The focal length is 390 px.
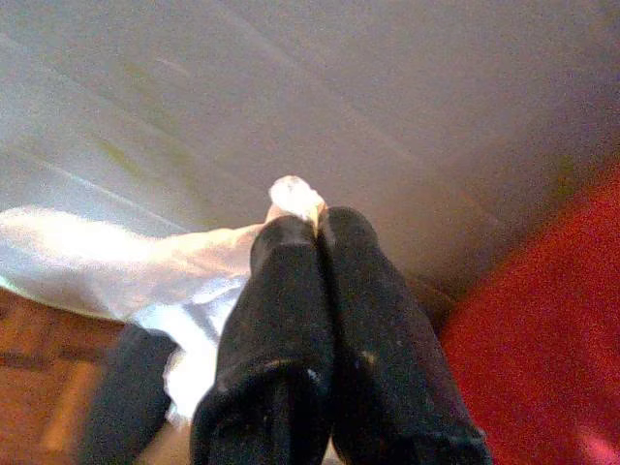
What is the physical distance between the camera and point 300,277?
0.064 meters

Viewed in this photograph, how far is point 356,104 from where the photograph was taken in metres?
0.202

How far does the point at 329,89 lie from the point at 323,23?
35 mm

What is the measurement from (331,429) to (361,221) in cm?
4.3

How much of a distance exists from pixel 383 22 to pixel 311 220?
0.113 metres

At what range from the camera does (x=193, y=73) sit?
19.6 cm

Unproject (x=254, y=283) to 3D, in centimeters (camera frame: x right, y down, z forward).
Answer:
(-0.9, 0.9, 6.6)

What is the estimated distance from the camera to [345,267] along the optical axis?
0.224ft

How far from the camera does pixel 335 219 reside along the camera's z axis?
0.087 meters

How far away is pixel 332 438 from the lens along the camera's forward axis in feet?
0.205

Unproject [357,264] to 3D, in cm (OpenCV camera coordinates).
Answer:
(0.9, 0.7, 6.8)

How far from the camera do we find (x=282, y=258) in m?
0.068

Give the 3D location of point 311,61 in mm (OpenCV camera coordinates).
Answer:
(2, -78, 183)

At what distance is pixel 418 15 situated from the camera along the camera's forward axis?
159 mm

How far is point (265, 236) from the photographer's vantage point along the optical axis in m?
0.082
